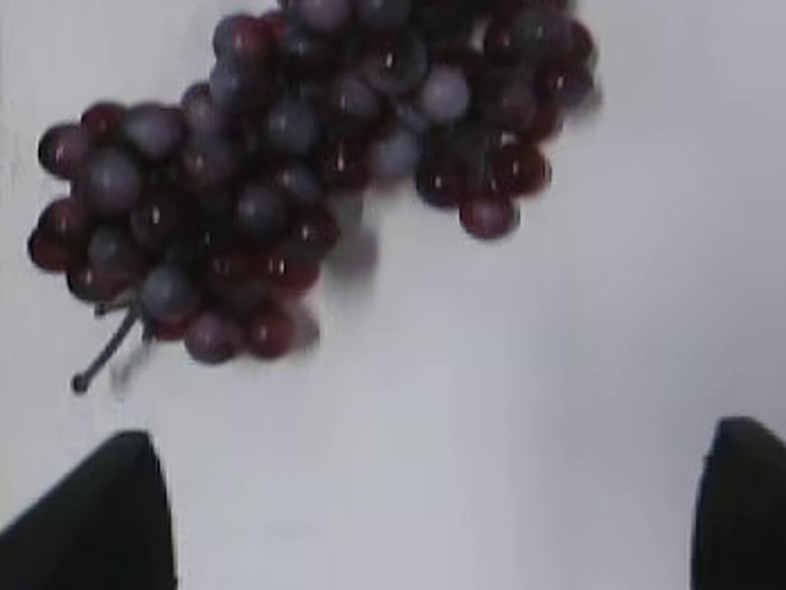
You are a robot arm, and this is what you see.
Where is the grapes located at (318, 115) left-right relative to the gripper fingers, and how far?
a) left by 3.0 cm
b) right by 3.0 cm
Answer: a
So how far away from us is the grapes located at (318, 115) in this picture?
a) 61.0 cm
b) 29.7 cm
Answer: b
